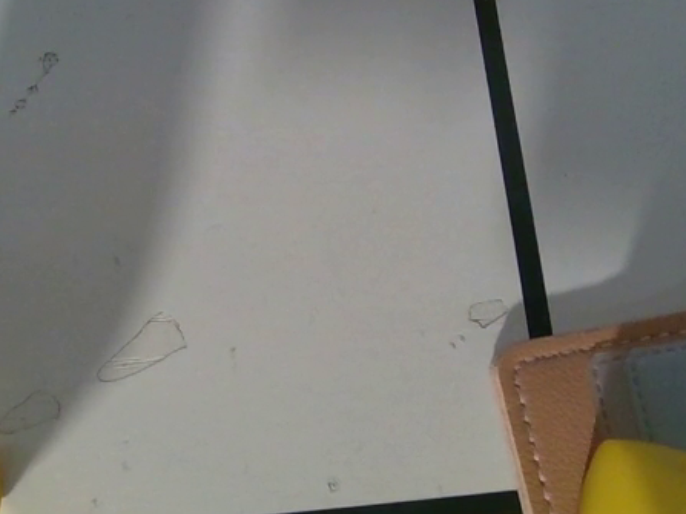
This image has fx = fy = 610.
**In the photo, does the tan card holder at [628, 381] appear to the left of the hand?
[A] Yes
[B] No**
[B]

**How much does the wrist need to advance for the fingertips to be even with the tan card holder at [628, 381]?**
0.7 centimetres

